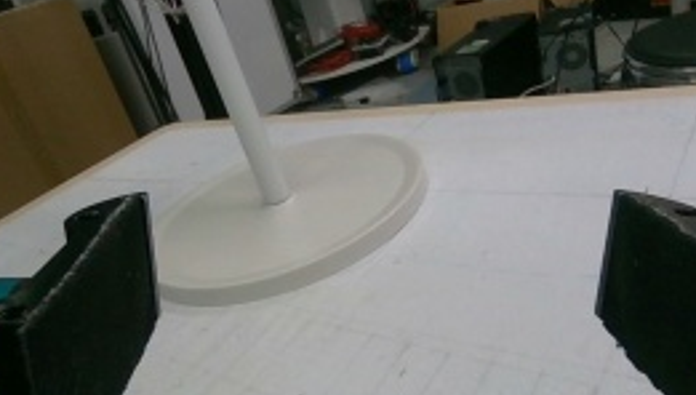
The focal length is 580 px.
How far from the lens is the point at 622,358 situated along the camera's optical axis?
0.710 feet

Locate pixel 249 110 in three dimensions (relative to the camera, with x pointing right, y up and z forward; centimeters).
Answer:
(-6.5, 5.7, 37.9)

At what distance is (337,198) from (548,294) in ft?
0.53

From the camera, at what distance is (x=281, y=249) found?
1.130 ft

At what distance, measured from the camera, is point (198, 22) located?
355 mm

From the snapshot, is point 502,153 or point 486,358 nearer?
point 486,358

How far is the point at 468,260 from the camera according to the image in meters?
0.30

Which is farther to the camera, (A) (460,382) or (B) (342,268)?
(B) (342,268)

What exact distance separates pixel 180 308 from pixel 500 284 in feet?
0.61

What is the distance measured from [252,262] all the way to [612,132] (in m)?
0.24

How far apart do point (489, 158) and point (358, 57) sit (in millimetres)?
2840

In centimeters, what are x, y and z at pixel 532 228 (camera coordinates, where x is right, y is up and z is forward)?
(9.6, -1.6, 30.8)

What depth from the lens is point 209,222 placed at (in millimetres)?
412

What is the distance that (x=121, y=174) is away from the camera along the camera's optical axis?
0.64 meters

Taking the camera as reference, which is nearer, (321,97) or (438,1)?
(321,97)

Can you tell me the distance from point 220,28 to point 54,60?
1.98 m

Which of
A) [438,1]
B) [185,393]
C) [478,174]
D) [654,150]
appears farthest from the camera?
[438,1]

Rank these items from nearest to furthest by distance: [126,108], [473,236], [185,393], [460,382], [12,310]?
[12,310] < [460,382] < [185,393] < [473,236] < [126,108]

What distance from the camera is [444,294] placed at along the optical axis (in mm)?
280

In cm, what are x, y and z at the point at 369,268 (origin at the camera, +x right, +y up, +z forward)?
(1.1, -3.9, 32.0)

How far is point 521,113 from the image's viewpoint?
448 millimetres

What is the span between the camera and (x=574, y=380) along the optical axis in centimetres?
21.4

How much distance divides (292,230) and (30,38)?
2020 mm
